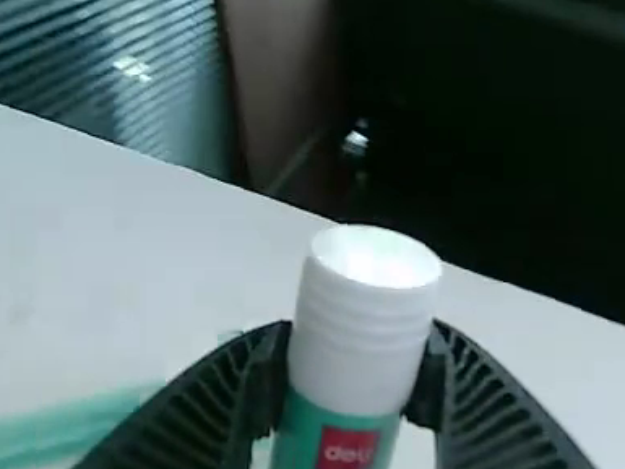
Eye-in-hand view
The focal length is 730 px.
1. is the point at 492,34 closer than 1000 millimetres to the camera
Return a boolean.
true
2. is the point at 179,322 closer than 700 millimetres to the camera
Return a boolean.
true
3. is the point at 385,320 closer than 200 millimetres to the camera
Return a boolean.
true
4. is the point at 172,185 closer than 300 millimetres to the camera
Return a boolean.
false
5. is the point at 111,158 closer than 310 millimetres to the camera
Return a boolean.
false
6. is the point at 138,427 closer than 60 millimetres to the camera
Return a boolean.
false
